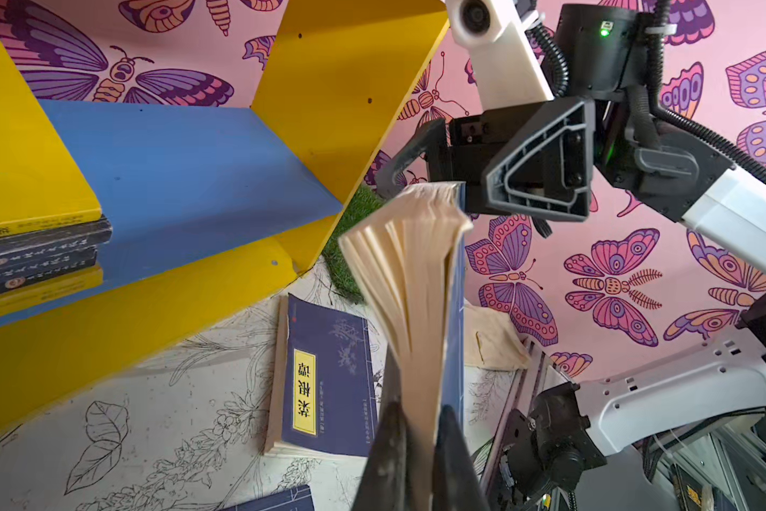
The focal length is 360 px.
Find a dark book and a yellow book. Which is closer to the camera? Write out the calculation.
Dark book: at (322, 419), depth: about 39.8 cm
Yellow book: at (8, 184), depth: about 18.9 cm
Depths: 18.9 < 39.8
Closer: yellow book
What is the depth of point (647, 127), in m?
0.270
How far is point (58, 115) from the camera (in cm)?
32.2
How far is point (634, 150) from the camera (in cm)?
27.3
